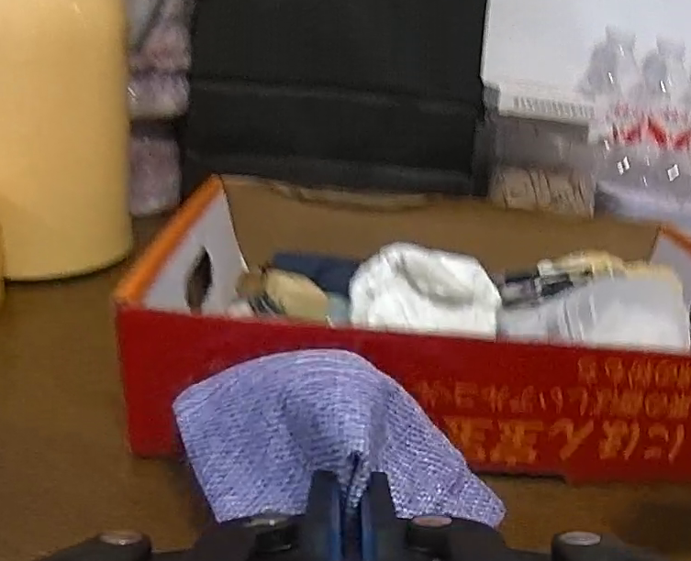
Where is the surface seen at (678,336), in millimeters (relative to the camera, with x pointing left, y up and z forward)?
(-160, -25, 299)

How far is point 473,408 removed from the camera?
0.865 feet

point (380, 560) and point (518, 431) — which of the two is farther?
point (518, 431)

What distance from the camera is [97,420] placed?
11.89 inches

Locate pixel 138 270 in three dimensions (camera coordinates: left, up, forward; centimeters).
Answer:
(8.8, 0.5, 28.0)

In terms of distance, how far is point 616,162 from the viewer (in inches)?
26.38

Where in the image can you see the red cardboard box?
(440, 400)

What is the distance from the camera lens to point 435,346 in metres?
0.253

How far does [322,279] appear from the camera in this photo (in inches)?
14.57

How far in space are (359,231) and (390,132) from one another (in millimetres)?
156

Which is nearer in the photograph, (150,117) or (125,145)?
(125,145)

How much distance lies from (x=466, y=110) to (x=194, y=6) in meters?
0.260

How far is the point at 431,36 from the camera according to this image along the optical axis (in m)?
0.564

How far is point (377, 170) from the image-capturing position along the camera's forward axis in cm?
60.4

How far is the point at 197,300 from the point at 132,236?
196 mm

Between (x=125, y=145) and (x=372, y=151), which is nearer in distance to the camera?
(x=125, y=145)

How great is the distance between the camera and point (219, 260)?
424 mm

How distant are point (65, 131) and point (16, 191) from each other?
5.3cm

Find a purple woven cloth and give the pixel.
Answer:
(320, 432)
